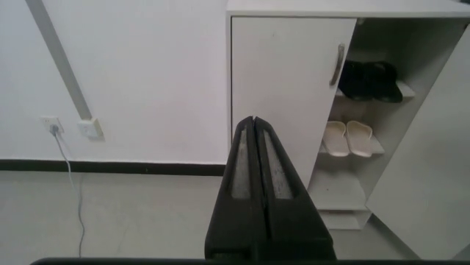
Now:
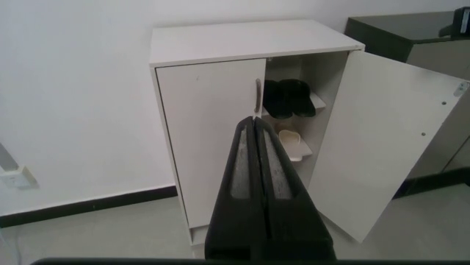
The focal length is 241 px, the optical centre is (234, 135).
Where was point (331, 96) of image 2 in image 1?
[426, 84]
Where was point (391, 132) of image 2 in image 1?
out of view
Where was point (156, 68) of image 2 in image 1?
[232, 17]
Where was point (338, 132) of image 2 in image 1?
[428, 128]
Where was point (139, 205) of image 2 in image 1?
[187, 178]
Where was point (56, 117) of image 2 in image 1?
[129, 75]
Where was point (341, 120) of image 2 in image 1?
[435, 112]
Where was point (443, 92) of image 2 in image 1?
out of view
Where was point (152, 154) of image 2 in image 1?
[208, 128]
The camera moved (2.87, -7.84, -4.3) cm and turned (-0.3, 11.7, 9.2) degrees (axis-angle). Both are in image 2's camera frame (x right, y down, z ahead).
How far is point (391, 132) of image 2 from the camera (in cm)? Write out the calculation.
Same point in image 1: out of view, so can't triangulate
Depth by eye: about 58.1 cm
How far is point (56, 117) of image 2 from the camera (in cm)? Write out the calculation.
Same point in image 1: (129, 75)
Lens distortion: small
Without the rotation = (129, 75) rotated by (0.3, -11.7, -9.2) degrees = (54, 90)
Parallax in y = 90 - 117 = -27 px
Pixels from centre = 90 - 135 = -45 px
Depth = (focal length * move down - pixels from centre * move ahead) / parallax = (241 * (-7.84) - (-45) * (-4.3)) / (-27) = (-1889.44 - 193.5) / (-27) = -2082.94 / (-27) = 77.1 cm
